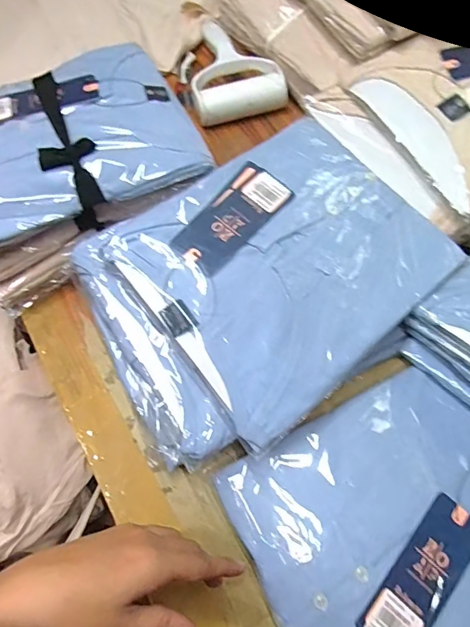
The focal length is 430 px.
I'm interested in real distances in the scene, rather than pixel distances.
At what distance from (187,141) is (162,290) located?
6.38 inches

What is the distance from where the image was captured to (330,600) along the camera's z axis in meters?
0.32

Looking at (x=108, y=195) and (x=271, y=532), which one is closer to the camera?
(x=271, y=532)

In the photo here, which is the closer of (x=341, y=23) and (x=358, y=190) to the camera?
(x=358, y=190)

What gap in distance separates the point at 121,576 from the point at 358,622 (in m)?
0.18

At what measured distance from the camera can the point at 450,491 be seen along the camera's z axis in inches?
13.82

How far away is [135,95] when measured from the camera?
17.26 inches

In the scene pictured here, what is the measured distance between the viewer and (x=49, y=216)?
1.256 feet

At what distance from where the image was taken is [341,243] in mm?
386

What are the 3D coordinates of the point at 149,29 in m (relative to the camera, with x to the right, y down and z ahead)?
(-0.124, -0.414, 0.631)

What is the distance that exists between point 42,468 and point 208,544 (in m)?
0.32

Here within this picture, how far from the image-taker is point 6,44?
0.64 metres

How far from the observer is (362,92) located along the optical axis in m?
0.46

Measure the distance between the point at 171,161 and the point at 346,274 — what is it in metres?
0.19

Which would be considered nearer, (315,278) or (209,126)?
(315,278)

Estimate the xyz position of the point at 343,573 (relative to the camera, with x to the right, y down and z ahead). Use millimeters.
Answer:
(81, 195, 325)

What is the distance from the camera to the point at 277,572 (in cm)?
32.5

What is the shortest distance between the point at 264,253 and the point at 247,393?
120 mm

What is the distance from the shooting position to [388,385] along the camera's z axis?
402mm

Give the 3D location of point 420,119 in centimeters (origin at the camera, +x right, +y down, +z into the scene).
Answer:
(18.5, -19.3, 43.1)

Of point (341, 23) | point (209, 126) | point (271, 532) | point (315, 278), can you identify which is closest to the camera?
point (271, 532)

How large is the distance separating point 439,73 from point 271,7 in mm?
243

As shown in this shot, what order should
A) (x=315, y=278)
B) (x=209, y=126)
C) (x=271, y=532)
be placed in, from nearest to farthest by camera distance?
(x=271, y=532) → (x=315, y=278) → (x=209, y=126)
